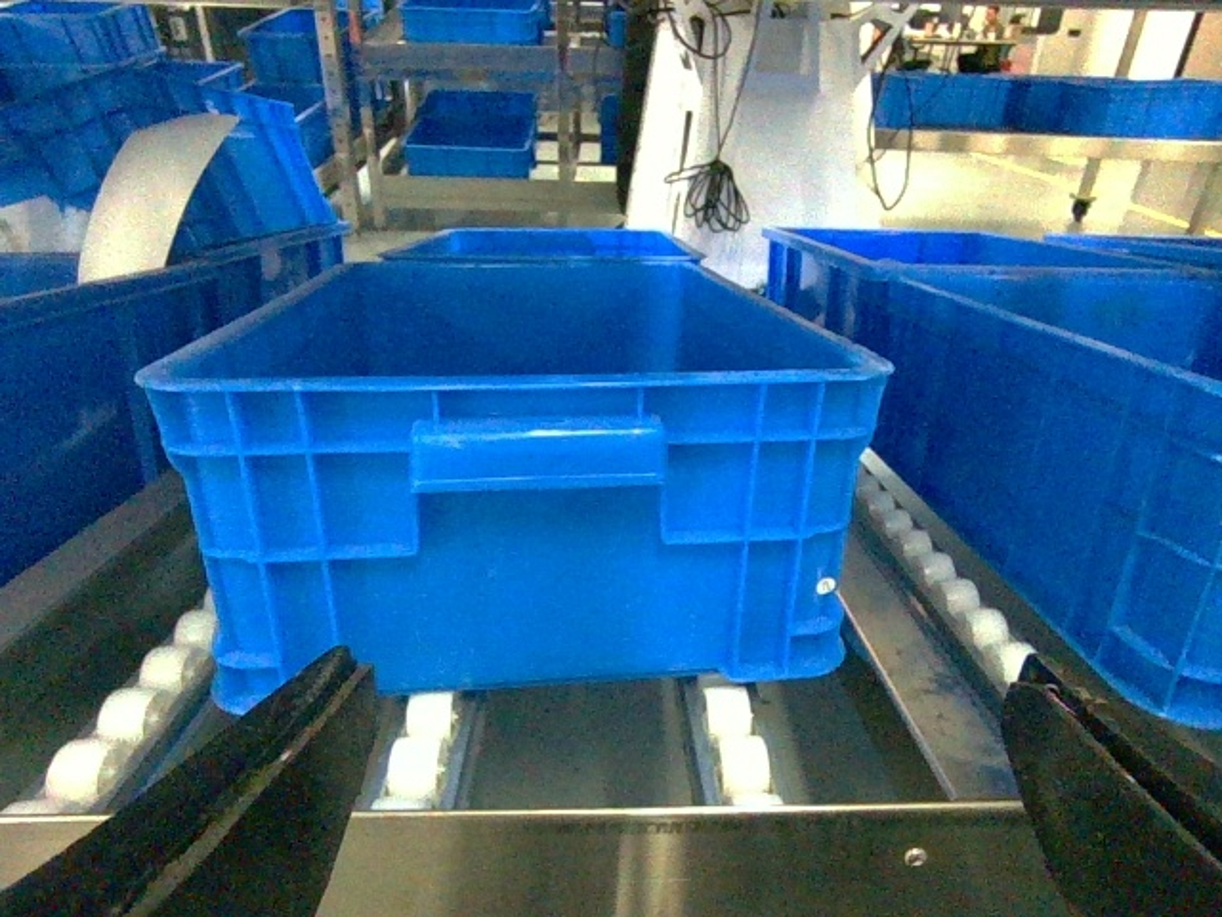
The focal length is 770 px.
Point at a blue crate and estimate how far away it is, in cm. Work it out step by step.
Location: (518, 480)
Opposite edges: (189, 494), (860, 453)
Size in pixels = √((860 − 189)² + (494 − 453)²) = 672 px
Actual size ≈ 28.7 cm
Depth = focal length × actual size ÷ size in pixels = 770 × 28.7 ÷ 672 = 32.9 cm
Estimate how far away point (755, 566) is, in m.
0.359
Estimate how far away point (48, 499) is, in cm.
47.7
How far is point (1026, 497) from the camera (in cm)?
46.7
